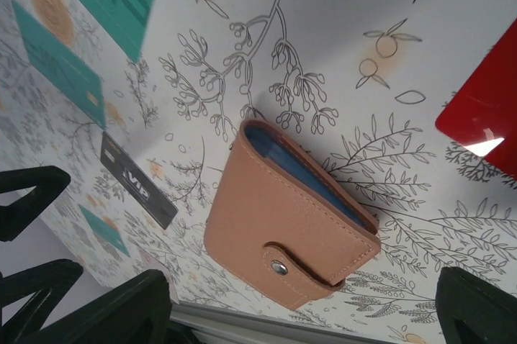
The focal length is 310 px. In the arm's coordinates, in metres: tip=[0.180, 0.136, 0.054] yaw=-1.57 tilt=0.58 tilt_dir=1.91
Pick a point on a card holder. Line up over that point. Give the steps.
Card holder: at (291, 239)
Going straight down, the gripper lands at: (354, 217)
Error right in the picture ≈ -0.028 m
Error up in the picture ≈ -0.024 m
Picture right, in the arm's axes = (cos(yaw), sin(yaw)) = (cos(-1.57), sin(-1.57)) = (0.001, -1.000)
Picture up, in the arm's axes = (-sin(yaw), cos(yaw)) = (1.000, 0.001)
Move = error right × picture right + error up × picture up = -0.028 × (0.001, -1.000) + (-0.024) × (1.000, 0.001) = (-0.024, 0.028) m
Target = tip + move = (0.180, 0.136) + (-0.024, 0.028) = (0.156, 0.164) m
Distance to move = √((-0.024)² + 0.028²) = 0.037 m
Lined up before moving (within 0.02 m)? 0.037 ≥ 0.02, so no
